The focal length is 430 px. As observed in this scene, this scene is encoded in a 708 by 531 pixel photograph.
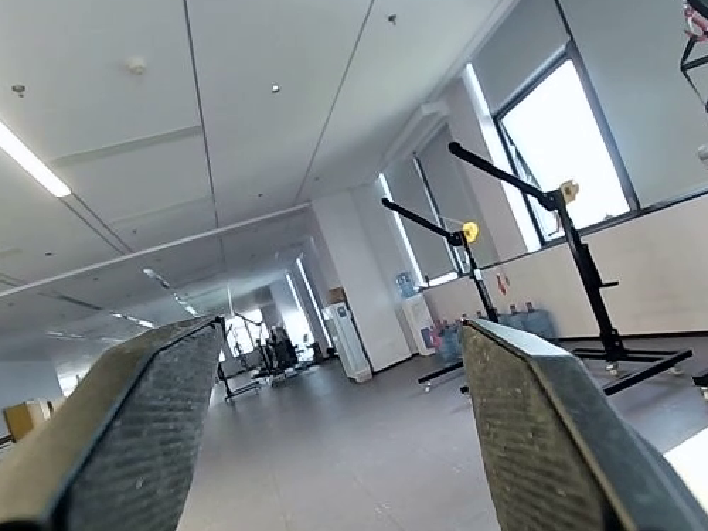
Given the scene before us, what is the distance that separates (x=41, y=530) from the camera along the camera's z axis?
0.150ft

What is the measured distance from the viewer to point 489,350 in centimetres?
8.3

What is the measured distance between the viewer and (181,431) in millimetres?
78

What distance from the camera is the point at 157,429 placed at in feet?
0.228

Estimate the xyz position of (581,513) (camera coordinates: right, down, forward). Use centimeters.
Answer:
(3.0, 3.3, 5.5)

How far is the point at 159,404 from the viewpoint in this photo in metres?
0.070

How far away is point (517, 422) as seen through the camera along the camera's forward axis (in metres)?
0.071

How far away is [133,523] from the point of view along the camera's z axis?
62 millimetres

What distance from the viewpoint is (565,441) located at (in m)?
0.059

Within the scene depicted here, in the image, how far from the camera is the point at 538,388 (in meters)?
0.066
